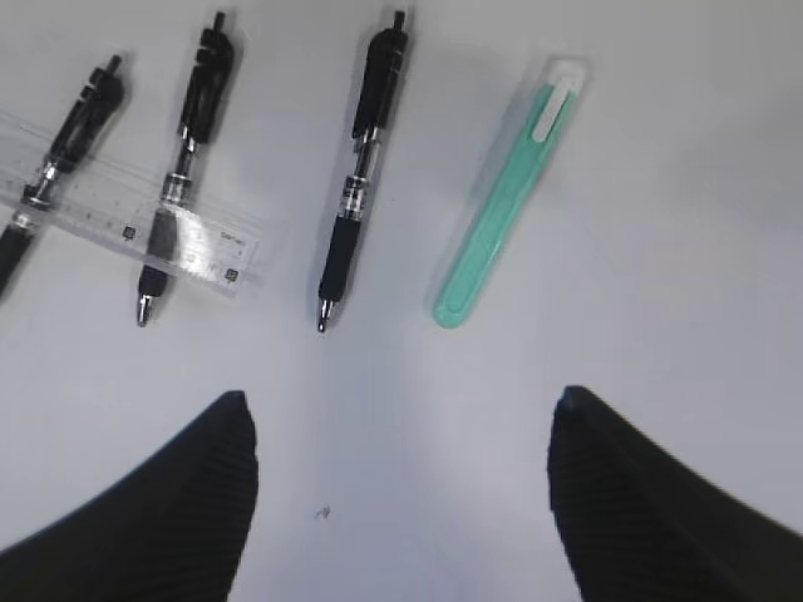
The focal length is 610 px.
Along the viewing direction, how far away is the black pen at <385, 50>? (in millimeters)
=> 269 mm.
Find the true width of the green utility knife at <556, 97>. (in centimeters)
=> 1.5 cm.
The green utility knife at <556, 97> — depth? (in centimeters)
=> 26.2 cm.
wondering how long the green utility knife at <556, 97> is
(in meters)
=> 0.129 m.
